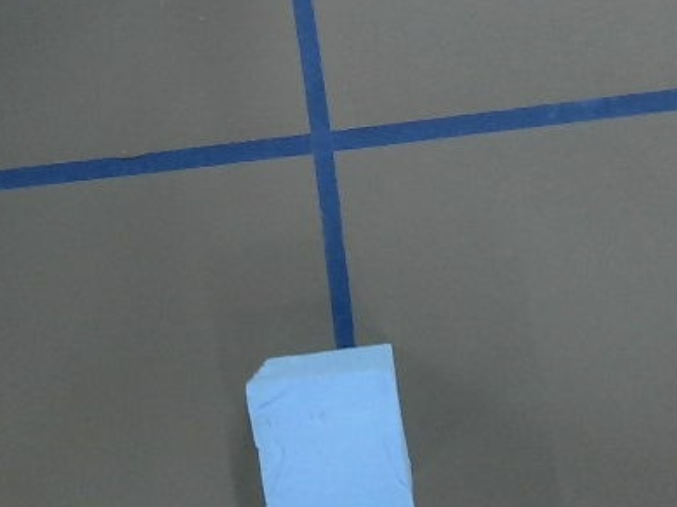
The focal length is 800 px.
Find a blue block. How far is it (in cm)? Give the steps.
Location: (325, 410)
Edge pixels: (259, 455), (403, 432)
Span in pixels = sqrt((403 - 259)^2 + (455 - 432)^2) = 146 px
True span ≈ 5.7 cm
Depth = focal length * true span / span in pixels = 800 * 5.7 / 146 = 31.2 cm
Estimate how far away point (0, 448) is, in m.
0.388
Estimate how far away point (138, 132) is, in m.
0.387
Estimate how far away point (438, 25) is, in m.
0.372
